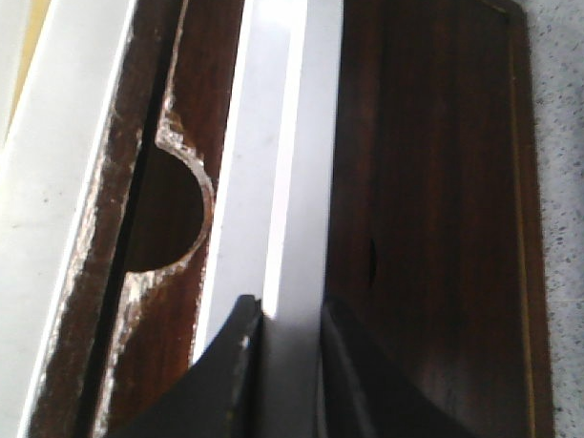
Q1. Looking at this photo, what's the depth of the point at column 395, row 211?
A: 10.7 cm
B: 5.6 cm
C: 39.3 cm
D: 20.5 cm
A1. D

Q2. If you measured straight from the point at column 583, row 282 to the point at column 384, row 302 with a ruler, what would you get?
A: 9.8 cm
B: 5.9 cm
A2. A

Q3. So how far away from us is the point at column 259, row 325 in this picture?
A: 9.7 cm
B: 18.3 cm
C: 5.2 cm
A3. A

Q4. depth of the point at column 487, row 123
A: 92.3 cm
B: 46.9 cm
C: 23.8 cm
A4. C

